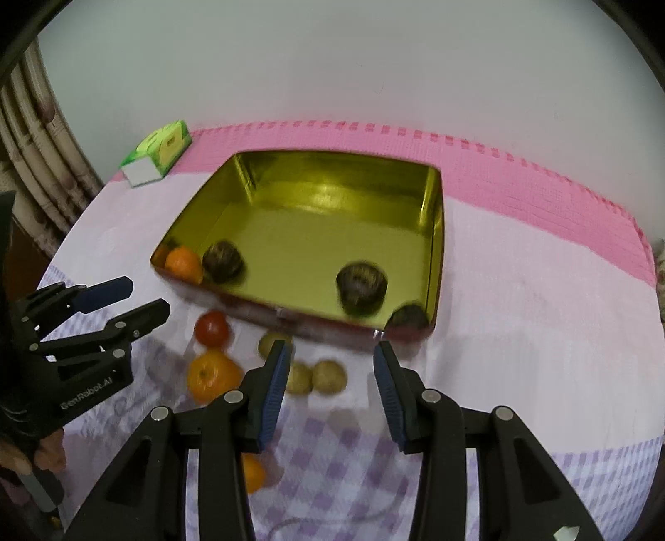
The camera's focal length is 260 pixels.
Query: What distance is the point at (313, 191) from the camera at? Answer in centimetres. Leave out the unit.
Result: 28.0
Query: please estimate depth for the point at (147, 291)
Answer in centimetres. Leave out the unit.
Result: 23.4
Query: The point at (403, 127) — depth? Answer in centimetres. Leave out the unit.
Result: 34.4
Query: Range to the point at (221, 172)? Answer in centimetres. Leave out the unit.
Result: 25.4
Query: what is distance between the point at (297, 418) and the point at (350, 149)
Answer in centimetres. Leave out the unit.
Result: 33.1
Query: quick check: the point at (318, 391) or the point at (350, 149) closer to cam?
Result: point at (318, 391)
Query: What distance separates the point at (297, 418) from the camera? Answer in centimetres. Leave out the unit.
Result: 16.3
